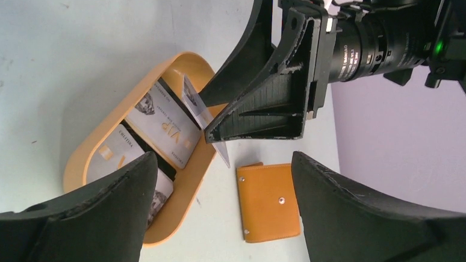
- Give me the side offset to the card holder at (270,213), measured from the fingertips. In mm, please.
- Right: 64 mm.
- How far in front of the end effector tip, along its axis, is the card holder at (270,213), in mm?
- 56 mm.
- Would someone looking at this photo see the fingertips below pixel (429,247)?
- No.
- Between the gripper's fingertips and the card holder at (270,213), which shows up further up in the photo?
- The gripper's fingertips.
